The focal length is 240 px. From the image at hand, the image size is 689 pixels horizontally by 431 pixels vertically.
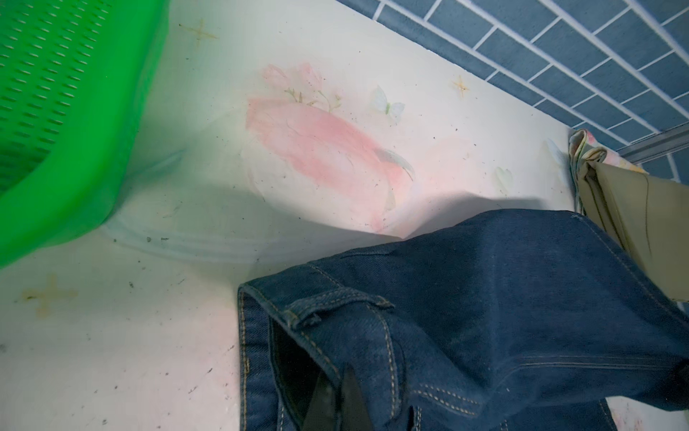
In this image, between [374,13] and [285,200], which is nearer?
[285,200]

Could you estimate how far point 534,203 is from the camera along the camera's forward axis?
0.356 m

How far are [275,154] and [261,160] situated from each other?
0.013 metres

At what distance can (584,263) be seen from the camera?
27.1 centimetres

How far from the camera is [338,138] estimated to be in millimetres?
240

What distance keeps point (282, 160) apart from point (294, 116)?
45mm

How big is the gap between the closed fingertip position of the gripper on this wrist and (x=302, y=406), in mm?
42

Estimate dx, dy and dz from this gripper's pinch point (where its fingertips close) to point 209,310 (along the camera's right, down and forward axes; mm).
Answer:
(-87, 0, 74)

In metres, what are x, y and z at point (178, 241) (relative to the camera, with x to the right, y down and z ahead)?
(-0.111, 0.006, 0.169)

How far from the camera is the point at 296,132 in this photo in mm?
223

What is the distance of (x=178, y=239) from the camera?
6.65 inches

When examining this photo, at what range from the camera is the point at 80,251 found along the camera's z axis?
147 millimetres

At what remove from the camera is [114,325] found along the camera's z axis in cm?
14.7

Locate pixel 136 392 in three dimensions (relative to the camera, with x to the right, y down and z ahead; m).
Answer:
(-0.121, 0.090, 0.145)

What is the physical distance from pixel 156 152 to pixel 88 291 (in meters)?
0.094

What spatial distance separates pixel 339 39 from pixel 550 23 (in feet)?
0.997

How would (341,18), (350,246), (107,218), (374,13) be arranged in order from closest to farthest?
(107,218), (350,246), (341,18), (374,13)

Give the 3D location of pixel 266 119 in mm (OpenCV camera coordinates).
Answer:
(-62, -93, 214)

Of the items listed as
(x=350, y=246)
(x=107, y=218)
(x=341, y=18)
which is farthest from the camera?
(x=341, y=18)

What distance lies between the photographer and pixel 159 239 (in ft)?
0.540

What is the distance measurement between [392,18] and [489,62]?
179 mm

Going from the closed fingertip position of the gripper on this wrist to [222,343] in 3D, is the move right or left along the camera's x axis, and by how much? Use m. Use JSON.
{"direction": "left", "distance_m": 0.078}

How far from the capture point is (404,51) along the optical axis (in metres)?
0.308

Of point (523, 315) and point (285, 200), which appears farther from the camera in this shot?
point (523, 315)

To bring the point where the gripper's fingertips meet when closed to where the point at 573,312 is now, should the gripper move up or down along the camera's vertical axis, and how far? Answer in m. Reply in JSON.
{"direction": "down", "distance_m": 0.025}

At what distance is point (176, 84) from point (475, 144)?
34.2 cm

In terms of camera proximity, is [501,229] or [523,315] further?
[501,229]
